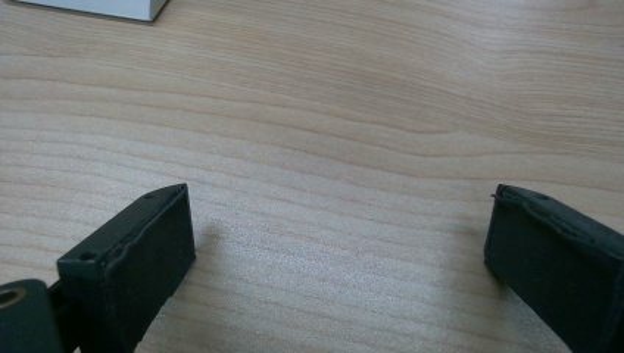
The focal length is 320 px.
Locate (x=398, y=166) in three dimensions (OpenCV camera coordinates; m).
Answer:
(0.030, -0.003, 0.111)

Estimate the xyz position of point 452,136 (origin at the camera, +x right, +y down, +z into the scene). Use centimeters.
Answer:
(5.1, -1.5, 11.6)

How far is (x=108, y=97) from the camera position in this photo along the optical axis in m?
0.125

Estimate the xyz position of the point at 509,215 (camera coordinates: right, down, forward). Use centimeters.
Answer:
(4.7, 0.9, 7.5)

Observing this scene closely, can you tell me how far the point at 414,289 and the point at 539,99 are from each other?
0.301ft

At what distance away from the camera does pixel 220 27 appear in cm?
14.3

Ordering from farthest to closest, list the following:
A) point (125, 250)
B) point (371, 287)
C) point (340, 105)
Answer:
point (340, 105), point (371, 287), point (125, 250)

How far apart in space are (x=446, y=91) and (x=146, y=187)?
0.383 ft

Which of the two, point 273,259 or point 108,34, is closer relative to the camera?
point 273,259

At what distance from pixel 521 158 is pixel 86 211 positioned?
15.0cm

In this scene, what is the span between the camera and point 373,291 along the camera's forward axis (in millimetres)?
93

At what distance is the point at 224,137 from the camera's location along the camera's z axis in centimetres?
11.7

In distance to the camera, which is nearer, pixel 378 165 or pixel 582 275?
pixel 582 275

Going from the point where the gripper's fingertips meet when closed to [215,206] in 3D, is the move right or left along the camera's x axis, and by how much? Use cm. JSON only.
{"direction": "left", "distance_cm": 4.0}

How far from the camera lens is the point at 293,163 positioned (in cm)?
11.2

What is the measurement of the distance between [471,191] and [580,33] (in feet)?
0.329

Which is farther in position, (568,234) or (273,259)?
(273,259)

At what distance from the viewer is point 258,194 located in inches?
4.20

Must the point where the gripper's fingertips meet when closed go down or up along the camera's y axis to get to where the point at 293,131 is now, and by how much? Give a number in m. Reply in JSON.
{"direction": "up", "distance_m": 0.023}

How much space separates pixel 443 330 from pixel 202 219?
79 millimetres

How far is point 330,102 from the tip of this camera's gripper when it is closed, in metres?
0.037

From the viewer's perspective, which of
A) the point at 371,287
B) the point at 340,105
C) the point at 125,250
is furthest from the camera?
the point at 340,105

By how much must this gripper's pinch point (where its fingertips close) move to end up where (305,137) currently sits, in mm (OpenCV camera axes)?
(-11, -21, 4)

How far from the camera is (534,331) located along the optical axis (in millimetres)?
88

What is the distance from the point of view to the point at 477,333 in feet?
0.289

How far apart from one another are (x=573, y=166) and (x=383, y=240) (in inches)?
2.90

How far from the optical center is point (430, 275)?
0.311 ft
